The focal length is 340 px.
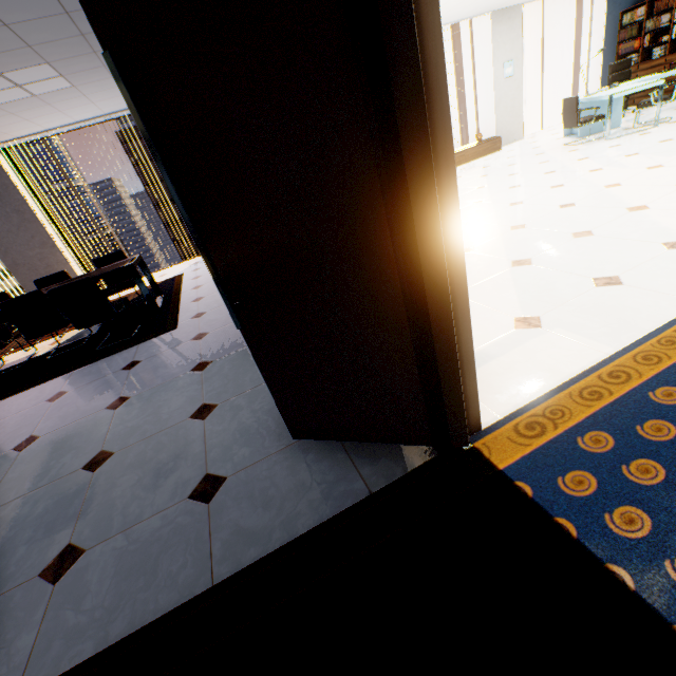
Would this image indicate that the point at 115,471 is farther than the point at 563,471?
Yes

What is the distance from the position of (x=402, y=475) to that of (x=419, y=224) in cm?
111

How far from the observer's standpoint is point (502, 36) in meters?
8.48

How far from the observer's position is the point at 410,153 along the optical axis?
3.29 ft

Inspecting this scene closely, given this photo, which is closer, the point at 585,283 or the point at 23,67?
the point at 585,283

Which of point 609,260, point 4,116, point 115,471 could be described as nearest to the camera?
point 115,471

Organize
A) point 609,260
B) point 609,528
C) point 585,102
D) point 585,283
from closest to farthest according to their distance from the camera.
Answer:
point 609,528 < point 585,283 < point 609,260 < point 585,102

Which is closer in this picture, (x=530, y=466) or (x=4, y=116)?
(x=530, y=466)

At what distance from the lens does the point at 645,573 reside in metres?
1.04

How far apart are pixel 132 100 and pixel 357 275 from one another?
925mm

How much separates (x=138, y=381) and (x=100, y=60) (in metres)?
4.03

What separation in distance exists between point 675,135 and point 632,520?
7.19 metres

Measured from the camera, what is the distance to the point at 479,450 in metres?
1.56

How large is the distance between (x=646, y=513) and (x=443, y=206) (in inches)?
50.1

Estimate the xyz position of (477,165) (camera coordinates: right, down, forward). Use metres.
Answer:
(3.39, -4.18, 8.18)

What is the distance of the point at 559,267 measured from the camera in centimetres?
282

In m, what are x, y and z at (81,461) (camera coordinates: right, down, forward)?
(-1.81, 0.87, 2.38)

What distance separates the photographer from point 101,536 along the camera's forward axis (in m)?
1.77

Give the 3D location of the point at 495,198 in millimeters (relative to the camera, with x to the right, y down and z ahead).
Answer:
(2438, -2161, 5219)

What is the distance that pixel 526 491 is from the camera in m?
1.35

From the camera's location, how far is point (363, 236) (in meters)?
1.18

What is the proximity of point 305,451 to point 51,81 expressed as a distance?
5.68 metres

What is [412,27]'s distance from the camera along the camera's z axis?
851mm
